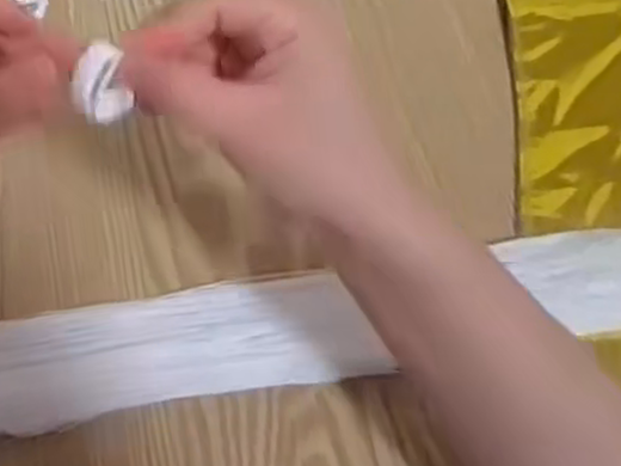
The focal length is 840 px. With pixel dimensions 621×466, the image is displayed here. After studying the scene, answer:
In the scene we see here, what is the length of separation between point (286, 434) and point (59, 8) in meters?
0.287

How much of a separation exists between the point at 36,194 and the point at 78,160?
0.031 metres

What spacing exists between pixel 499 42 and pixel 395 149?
103mm

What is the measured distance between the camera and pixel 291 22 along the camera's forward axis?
0.279 m

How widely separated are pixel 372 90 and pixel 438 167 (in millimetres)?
62

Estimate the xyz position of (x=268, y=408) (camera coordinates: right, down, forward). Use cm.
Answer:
(-2.6, 8.9, 45.9)

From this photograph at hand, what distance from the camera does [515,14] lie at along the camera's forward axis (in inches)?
22.70

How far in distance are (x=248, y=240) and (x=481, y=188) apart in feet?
0.461

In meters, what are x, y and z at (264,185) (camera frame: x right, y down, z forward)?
(-0.017, -0.016, 0.290)

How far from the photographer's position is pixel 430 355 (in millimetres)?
346

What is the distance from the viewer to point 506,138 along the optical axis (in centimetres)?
54.9

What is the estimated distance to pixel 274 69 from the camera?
28.2cm

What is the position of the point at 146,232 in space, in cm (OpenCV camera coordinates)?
(-9.3, 0.0, 47.5)

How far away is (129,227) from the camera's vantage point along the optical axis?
474 mm

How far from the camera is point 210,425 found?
0.449m

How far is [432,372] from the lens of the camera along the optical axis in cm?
35.3

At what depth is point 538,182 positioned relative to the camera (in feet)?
1.765
